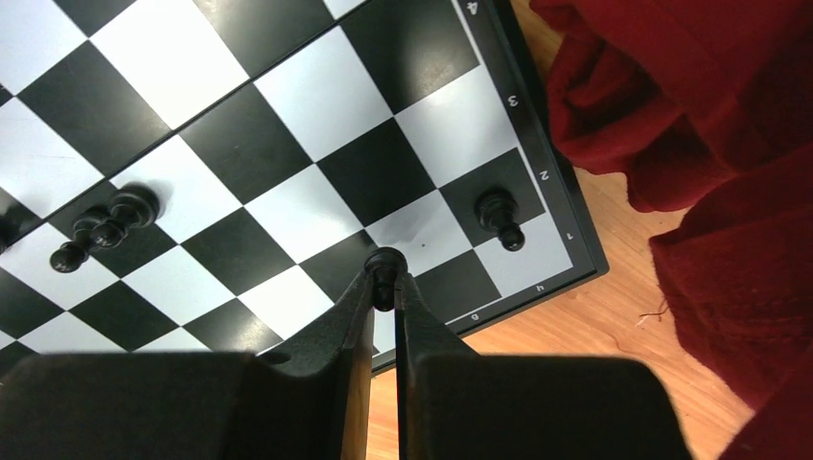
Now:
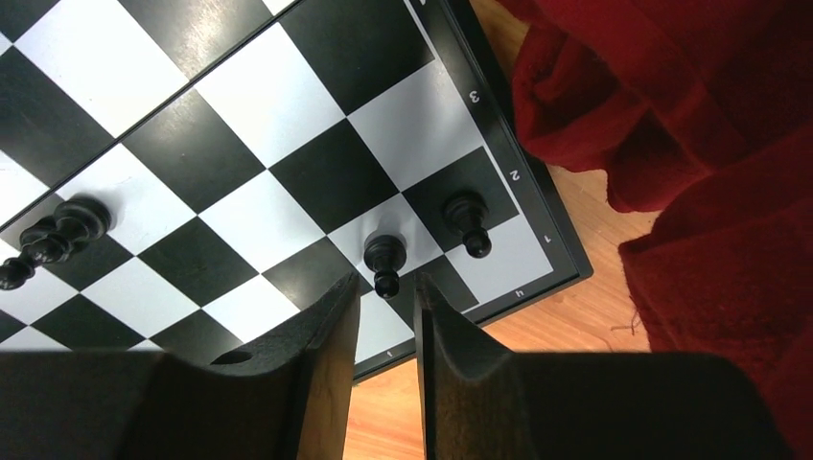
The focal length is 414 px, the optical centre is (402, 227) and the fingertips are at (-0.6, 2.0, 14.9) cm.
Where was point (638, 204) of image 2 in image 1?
[659, 204]
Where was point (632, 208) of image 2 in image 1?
[653, 208]
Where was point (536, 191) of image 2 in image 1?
[563, 190]
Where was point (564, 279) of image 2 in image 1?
[582, 275]
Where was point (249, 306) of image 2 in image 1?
[284, 296]
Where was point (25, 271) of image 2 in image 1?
[81, 255]
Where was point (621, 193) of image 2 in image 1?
[643, 194]
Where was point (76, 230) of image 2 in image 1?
[130, 217]
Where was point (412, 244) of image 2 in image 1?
[444, 239]
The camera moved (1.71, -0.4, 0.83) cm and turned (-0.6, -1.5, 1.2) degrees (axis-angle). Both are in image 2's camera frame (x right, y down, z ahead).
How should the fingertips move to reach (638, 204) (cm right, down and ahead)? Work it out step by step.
Match in image 1: (659, 204)
Lens distortion: small
Corrected for the turn = (659, 204) rotated by (0.6, 1.5, -1.2) degrees = (674, 194)
Disparity in x = 674 - 638 = 36 px
Pixels from centre = 674 - 402 = 272 px
Depth = (focal length * move right - pixels from centre * move ahead) / disparity = (414 * 1.71 - 272 * 0.83) / 36 = (707.94 - 225.76) / 36 = 482.18 / 36 = 13.4 cm
Right of the camera = (x - centre x) * depth / focal length = (638 - 402) * 13.4 / 414 = 7.6 cm
Down from the camera = (y - centre y) * depth / focal length = (204 - 227) * 13.4 / 414 = -0.7 cm
From the fingertips = (right, down, depth) - fingertips = (7.6, -0.7, 13.4) - (-0.6, 2.0, 14.9) = (8.2, -2.7, -1.5) cm
Between the fingers? no
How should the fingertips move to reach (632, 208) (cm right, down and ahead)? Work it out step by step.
Match in image 1: (653, 208)
Lens distortion: small
Corrected for the turn = (653, 208) rotated by (0.6, 1.5, -1.2) degrees = (668, 198)
Disparity in x = 668 - 632 = 36 px
Pixels from centre = 668 - 402 = 266 px
Depth = (focal length * move right - pixels from centre * move ahead) / disparity = (414 * 1.71 - 266 * 0.83) / 36 = (707.94 - 220.78) / 36 = 487.16 / 36 = 13.5 cm
Right of the camera = (x - centre x) * depth / focal length = (632 - 402) * 13.5 / 414 = 7.5 cm
Down from the camera = (y - centre y) * depth / focal length = (208 - 227) * 13.5 / 414 = -0.6 cm
From the fingertips = (right, down, depth) - fingertips = (7.5, -0.6, 13.5) - (-0.6, 2.0, 14.9) = (8.1, -2.6, -1.4) cm
Between the fingers? no
